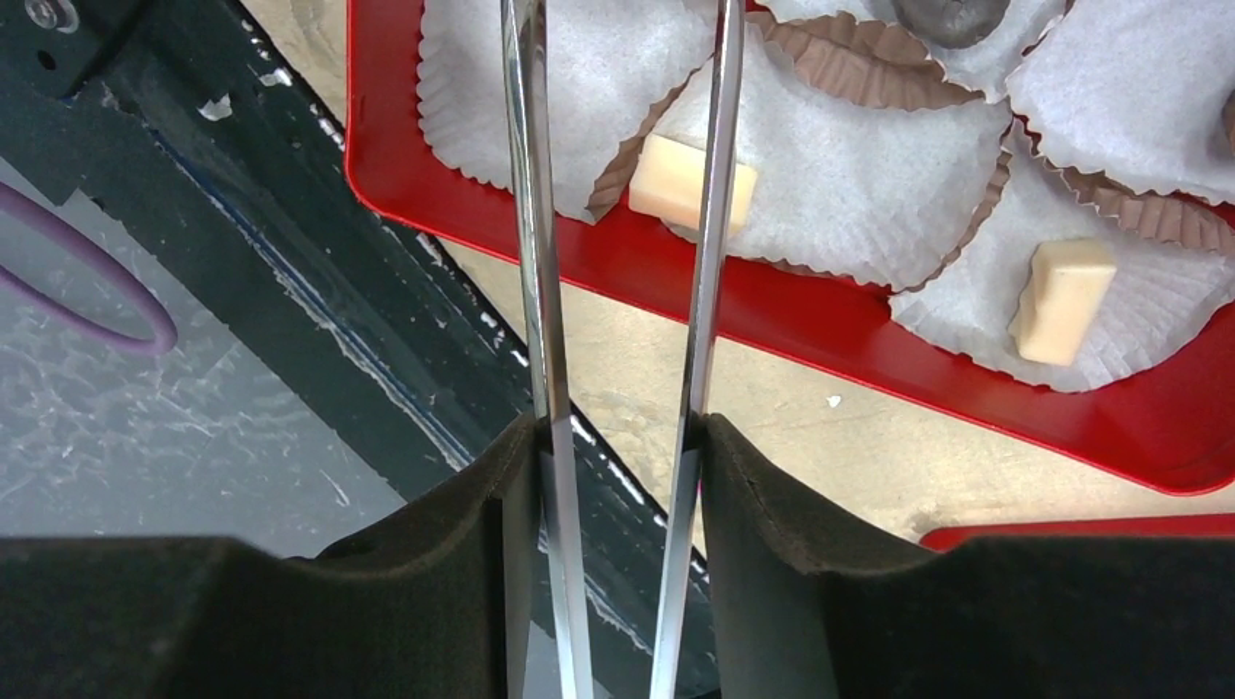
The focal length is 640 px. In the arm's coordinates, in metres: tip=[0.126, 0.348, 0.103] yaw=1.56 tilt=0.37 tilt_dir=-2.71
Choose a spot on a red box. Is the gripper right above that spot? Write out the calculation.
Red box: pixel (1146, 425)
Going straight down, the gripper lands at: (667, 265)
Gap right in the picture: about 0.150 m
Gap up in the picture: about -0.025 m
Picture right, in the arm's axes = (cos(yaw), sin(yaw)) = (cos(1.56), sin(1.56)) = (0.011, 1.000)
Picture up, in the arm's axes = (-sin(yaw), cos(yaw)) = (-1.000, 0.011)
Move = gap right * picture right + gap up * picture up = 0.150 * (0.011, 1.000) + (-0.025) * (-1.000, 0.011) = (0.027, 0.150) m
Target = tip + move = (0.126, 0.348) + (0.027, 0.150) = (0.153, 0.498) m
Length of the move = sqrt(0.027^2 + 0.150^2) = 0.152 m
Lined up (within 0.02 m)? 0.152 >= 0.02, so no
